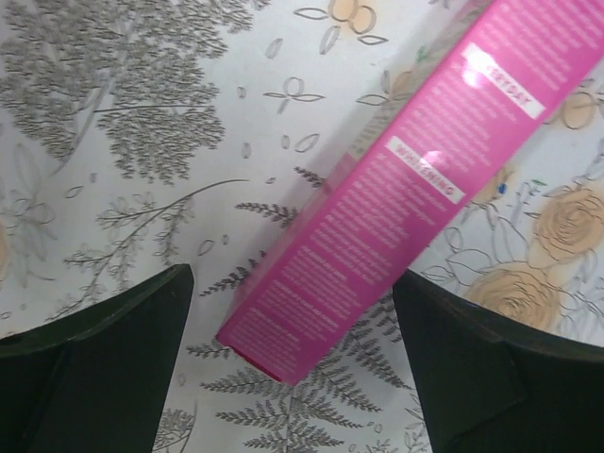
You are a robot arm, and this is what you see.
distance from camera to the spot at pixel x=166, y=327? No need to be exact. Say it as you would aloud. Twelve centimetres
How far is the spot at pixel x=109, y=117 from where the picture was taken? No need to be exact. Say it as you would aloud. Fourteen centimetres
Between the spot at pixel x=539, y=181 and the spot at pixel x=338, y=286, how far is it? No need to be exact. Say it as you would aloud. Nine centimetres
